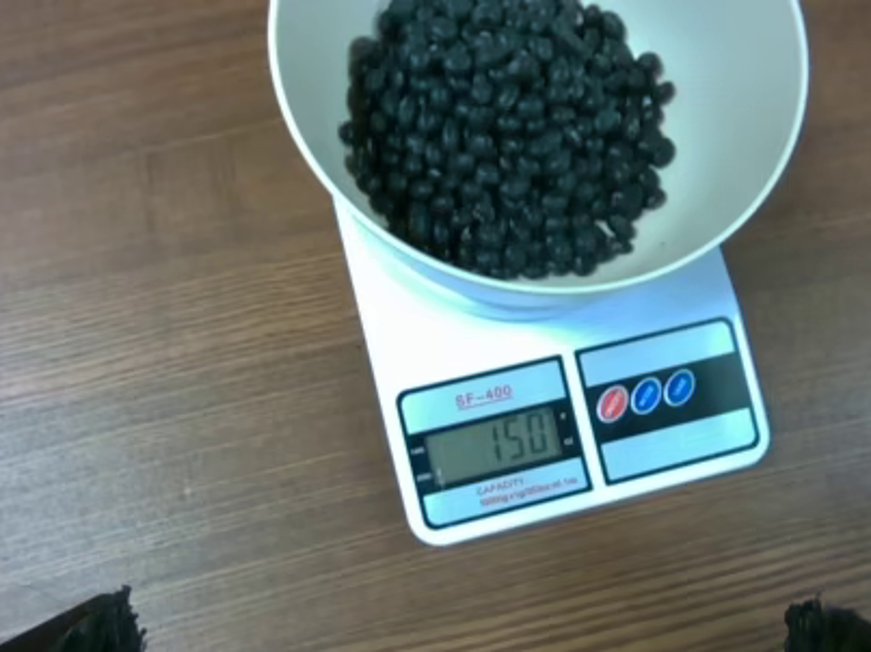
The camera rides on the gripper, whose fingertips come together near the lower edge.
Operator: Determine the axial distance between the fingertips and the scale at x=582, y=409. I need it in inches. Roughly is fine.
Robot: Something like 7 in.
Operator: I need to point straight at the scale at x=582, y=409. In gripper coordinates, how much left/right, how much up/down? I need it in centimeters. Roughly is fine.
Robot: The gripper should go 4 cm right and 6 cm down.
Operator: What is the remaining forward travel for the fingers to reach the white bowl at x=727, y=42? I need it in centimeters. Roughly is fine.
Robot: 21 cm forward.
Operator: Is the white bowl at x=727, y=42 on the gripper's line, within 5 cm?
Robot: No
